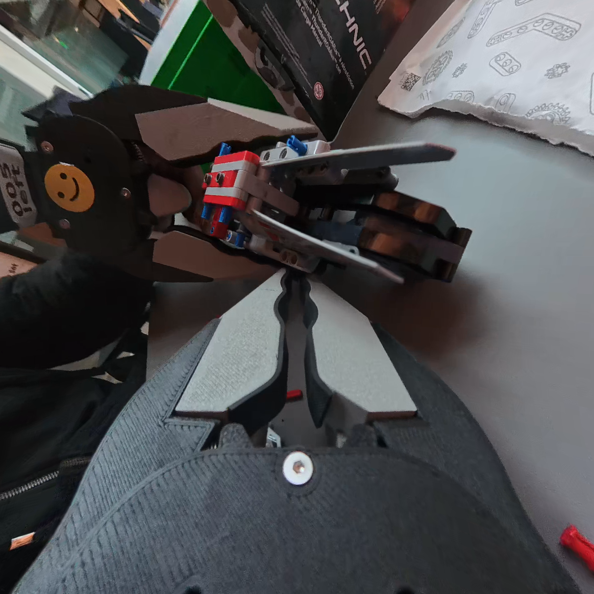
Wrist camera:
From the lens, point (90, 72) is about 439.2 centimetres away.
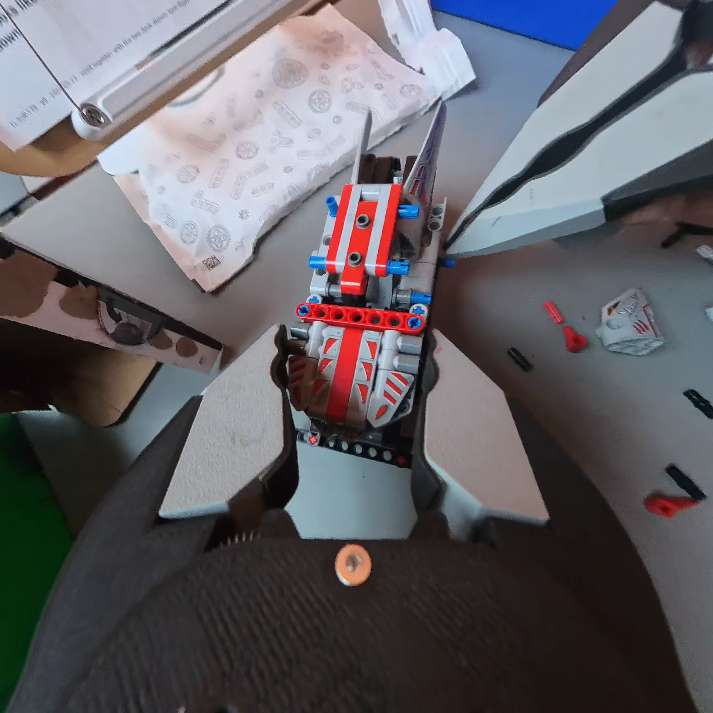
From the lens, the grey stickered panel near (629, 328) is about 16.4 centimetres away.
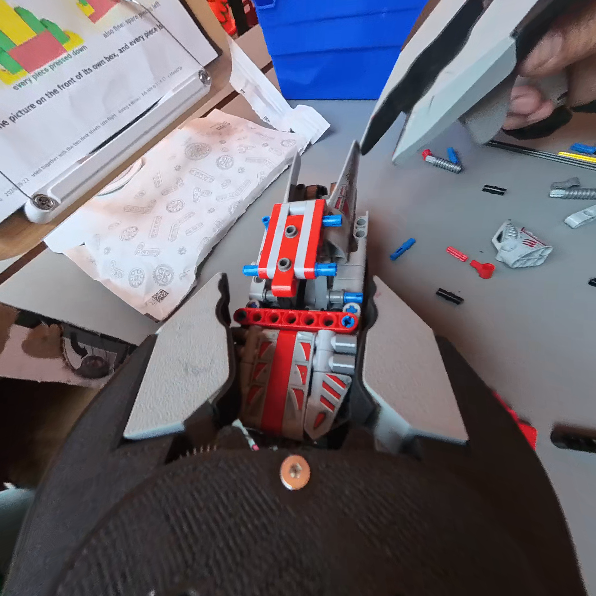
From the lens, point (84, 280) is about 25.1 centimetres away.
